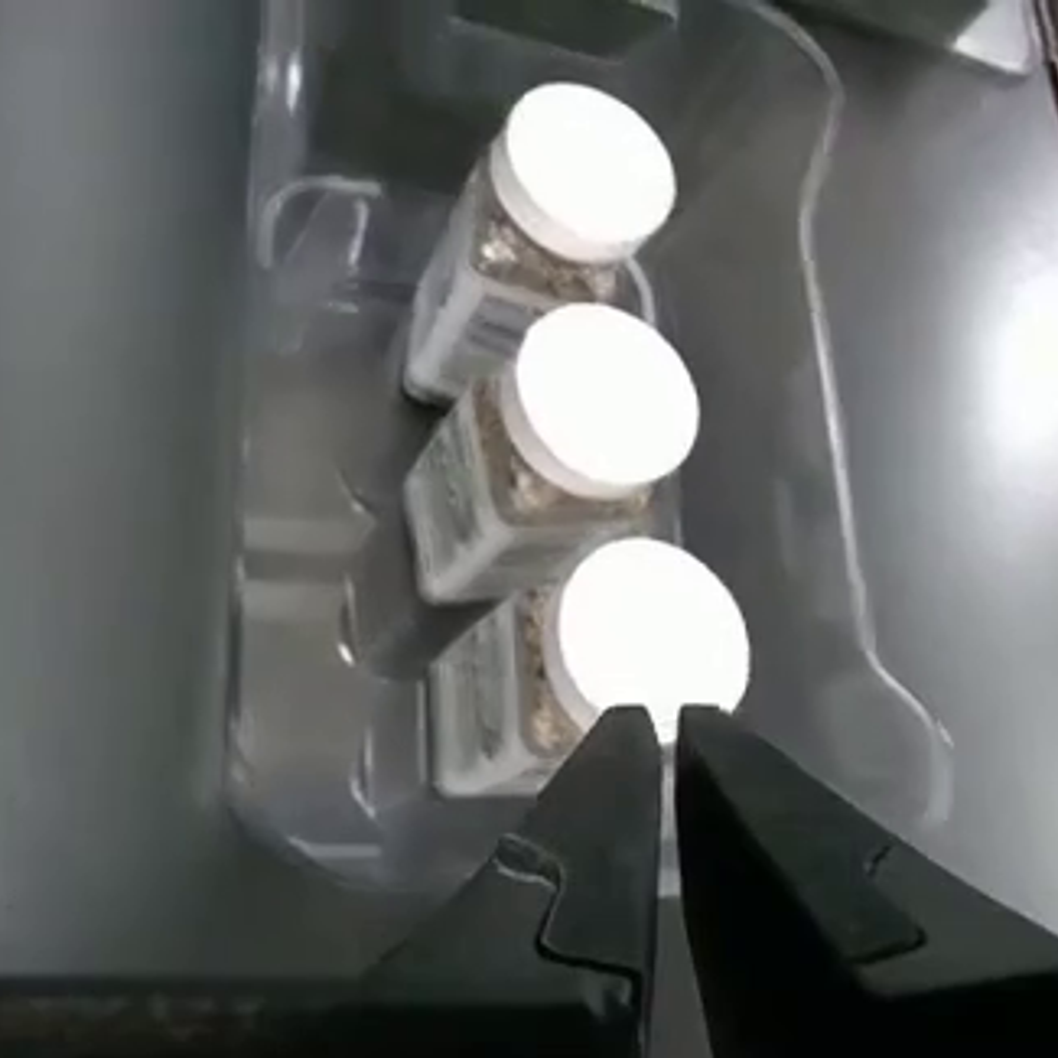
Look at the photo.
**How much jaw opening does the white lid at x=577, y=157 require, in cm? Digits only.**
5

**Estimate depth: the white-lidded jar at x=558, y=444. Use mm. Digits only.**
239

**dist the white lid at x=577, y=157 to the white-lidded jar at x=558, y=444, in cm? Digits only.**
8

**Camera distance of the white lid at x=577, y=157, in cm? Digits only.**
27

